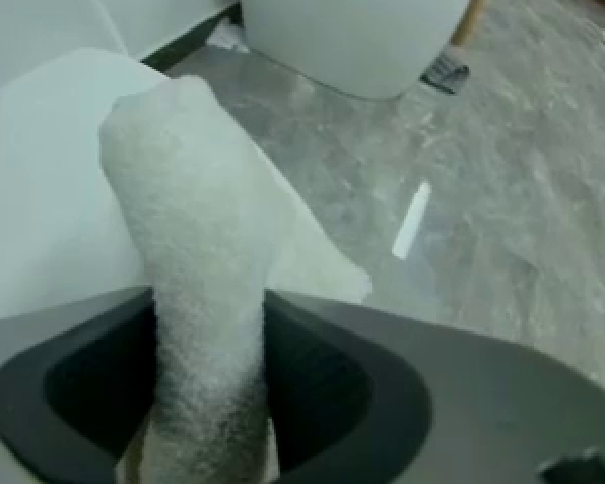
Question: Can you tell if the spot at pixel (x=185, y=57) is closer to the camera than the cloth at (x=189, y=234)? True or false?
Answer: false

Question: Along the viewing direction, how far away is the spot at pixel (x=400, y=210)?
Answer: 29.7 inches

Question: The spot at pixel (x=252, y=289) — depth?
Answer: 3.9 inches

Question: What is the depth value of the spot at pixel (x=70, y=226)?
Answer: 7.0 inches

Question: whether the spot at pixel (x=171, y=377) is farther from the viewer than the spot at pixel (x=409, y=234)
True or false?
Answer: false

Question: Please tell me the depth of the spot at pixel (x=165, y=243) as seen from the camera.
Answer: 3.7 inches

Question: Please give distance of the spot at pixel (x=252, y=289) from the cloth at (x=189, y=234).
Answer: 1.0 inches

